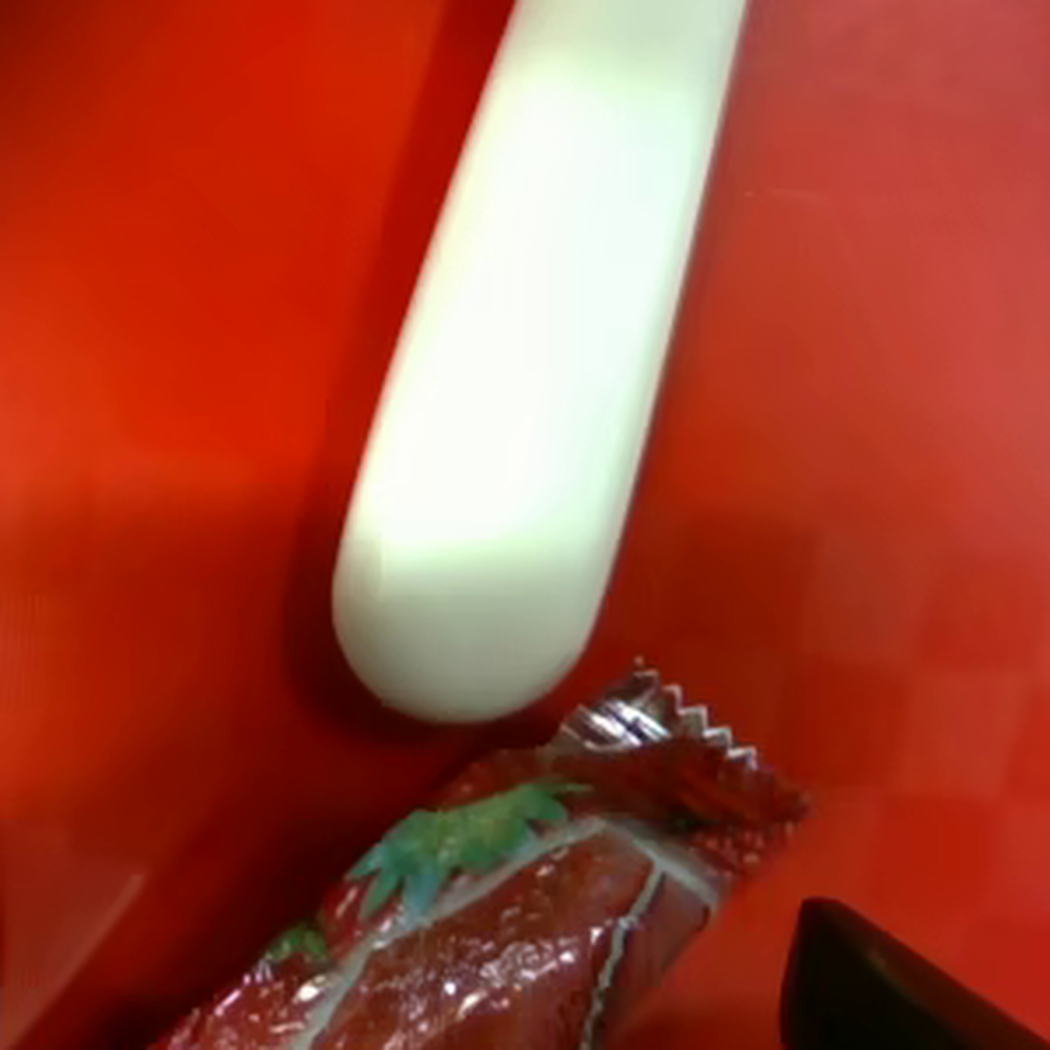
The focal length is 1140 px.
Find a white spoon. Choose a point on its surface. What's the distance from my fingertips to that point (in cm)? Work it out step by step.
Where the fingertips would meet: at (372, 957), depth ≈ 9.5 cm
White spoon: at (540, 313), depth ≈ 8.5 cm
Forward = object depth − fingertip depth = 8.5 − 9.5 = -1.0 cm
Right of the fingertips ≈ 1.3 cm
Down from the fingertips ≈ -5.2 cm
Distance = √(forward² + right² + down²) = √((-1.0)² + 1.3² + (-5.2)²) = 5.5 cm
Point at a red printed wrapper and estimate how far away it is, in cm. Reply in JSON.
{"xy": [470, 922], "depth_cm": 9.0}
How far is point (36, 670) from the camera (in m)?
0.094
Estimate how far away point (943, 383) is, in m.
0.101
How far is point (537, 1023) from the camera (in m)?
0.090
